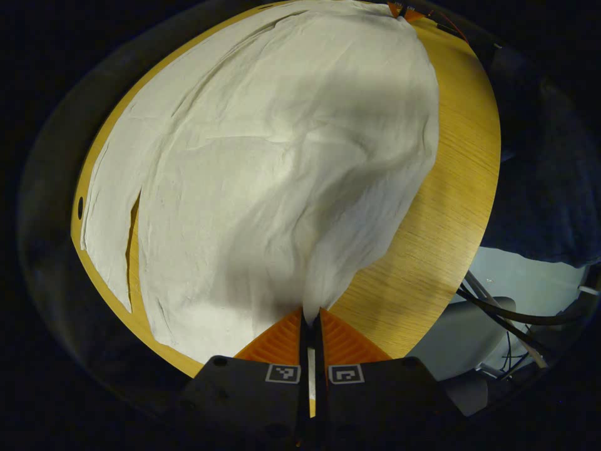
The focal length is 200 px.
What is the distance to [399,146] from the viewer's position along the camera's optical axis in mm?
115

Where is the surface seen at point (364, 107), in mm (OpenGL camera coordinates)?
(44, 97, -115)

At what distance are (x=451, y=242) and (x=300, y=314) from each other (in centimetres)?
12.2

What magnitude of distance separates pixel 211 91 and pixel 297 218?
0.166 meters

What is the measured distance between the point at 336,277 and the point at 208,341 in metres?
0.152

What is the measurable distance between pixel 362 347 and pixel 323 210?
9.5 centimetres

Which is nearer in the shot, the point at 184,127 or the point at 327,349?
the point at 327,349

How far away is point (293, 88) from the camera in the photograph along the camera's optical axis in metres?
0.124

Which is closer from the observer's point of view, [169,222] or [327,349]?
[327,349]

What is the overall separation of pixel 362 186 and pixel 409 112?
7.9 cm

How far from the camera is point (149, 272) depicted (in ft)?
0.523

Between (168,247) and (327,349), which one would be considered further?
(168,247)

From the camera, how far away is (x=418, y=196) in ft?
0.385

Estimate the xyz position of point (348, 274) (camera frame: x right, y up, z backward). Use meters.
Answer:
(0.032, -0.038, -0.130)

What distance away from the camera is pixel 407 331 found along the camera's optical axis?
124mm

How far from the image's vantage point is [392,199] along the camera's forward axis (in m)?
0.118

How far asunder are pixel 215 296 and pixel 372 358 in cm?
13.0

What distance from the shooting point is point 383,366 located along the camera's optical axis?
5.7cm

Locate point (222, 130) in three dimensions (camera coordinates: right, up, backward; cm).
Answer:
(-6.5, 8.7, -13.8)

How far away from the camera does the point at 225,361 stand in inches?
2.54

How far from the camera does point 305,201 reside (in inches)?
5.02
